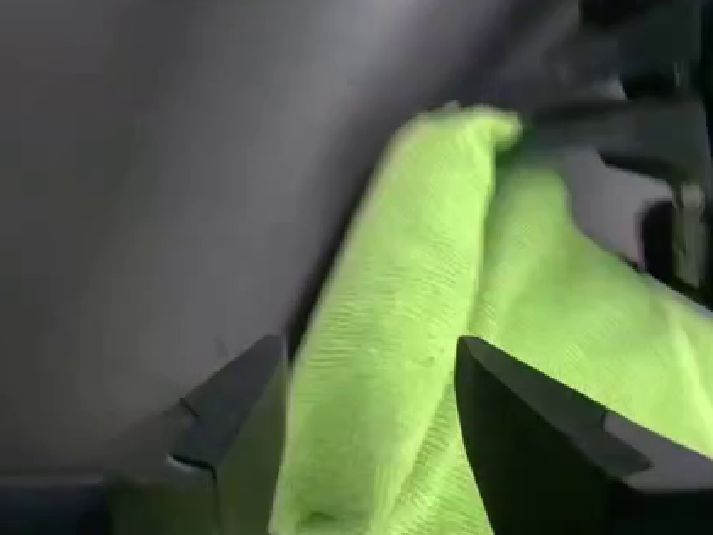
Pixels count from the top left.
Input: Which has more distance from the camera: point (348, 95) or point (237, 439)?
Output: point (348, 95)
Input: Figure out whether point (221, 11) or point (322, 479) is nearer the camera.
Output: point (322, 479)
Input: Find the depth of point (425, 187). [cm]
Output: 17.6 centimeters
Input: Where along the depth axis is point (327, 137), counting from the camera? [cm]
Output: 19.9 centimeters
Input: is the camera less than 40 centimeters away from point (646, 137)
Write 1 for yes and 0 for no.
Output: 1
